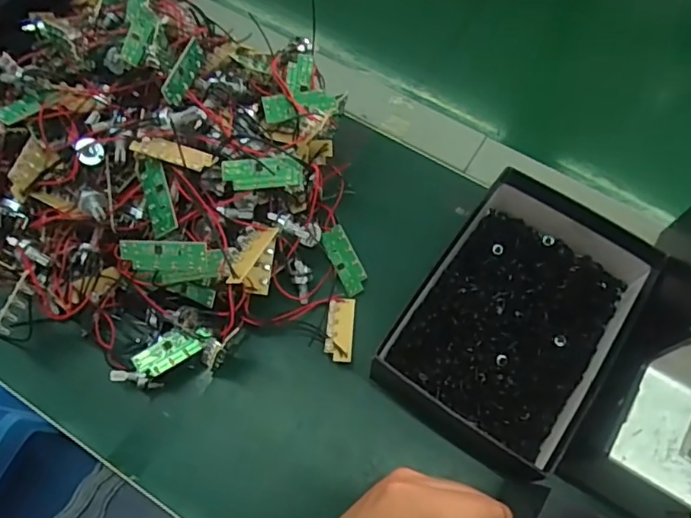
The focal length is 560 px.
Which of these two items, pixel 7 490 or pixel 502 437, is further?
pixel 7 490

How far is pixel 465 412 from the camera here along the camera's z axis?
340 millimetres

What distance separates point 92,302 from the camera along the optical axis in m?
0.35

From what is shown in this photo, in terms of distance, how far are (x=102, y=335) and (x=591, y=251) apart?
1.071ft

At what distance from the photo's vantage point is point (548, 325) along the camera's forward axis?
365mm

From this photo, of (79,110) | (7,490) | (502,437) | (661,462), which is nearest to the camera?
(661,462)

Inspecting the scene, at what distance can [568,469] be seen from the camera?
33.9cm

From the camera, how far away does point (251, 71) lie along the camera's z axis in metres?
0.37

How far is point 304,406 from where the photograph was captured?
0.36m

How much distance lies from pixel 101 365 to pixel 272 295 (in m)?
0.12

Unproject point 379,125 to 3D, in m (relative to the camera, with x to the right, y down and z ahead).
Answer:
(0.027, -0.106, 0.446)

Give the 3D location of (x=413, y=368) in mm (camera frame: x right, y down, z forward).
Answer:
(42, 68, 349)

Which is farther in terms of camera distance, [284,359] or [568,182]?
[568,182]

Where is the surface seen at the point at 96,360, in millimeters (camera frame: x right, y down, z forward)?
(-160, 66, 363)

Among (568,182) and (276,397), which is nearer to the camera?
(276,397)

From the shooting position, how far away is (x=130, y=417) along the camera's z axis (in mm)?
351

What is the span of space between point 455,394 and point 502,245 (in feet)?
0.36

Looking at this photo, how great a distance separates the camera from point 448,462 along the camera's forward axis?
344 millimetres

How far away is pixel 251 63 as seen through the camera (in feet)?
1.21

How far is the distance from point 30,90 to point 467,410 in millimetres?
342

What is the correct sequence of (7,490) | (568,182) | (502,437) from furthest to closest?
1. (7,490)
2. (568,182)
3. (502,437)

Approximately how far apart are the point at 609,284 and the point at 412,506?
0.22 meters

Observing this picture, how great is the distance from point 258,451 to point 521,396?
6.41 inches
